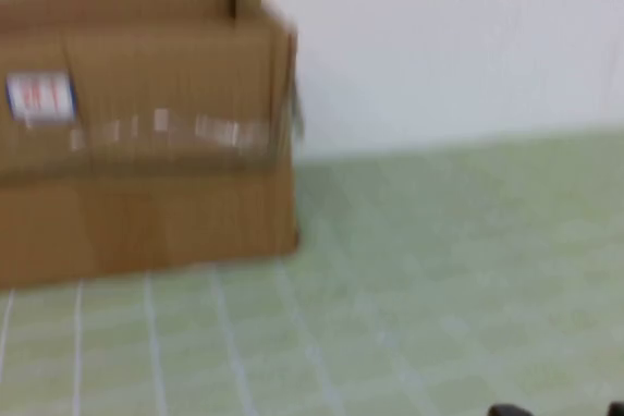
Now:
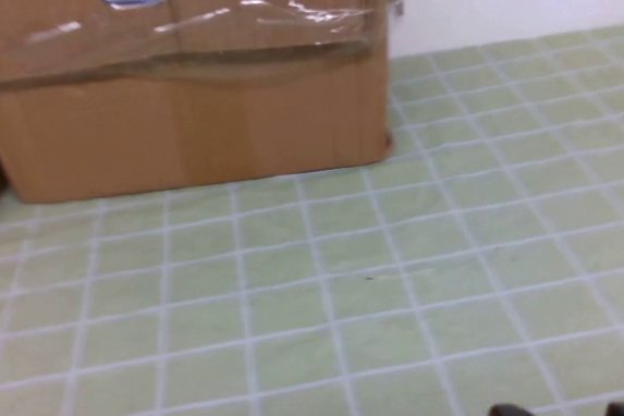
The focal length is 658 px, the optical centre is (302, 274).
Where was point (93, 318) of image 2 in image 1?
out of view
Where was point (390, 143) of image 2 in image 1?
[300, 239]
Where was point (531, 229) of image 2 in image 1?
[430, 319]
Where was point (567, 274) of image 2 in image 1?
[464, 361]
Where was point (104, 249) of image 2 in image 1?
[13, 344]
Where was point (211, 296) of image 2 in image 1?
[127, 390]
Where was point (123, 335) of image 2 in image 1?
out of view
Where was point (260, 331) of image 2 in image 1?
out of view
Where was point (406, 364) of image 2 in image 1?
out of view
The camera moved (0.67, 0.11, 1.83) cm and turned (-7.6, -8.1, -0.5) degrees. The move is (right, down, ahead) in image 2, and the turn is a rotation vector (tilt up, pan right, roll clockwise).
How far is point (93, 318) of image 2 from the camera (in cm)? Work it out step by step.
Same point in image 1: out of view, so can't triangulate
Estimated depth ≈ 39.7 cm
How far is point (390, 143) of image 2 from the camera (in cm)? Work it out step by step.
Same point in image 1: (300, 239)
Lens distortion: small
Without the rotation = (300, 239) rotated by (7.6, 8.1, 0.5) degrees = (395, 150)
Disparity in y = 150 − 143 = 7 px, too small to triangulate
Estimated depth ≈ 50.1 cm
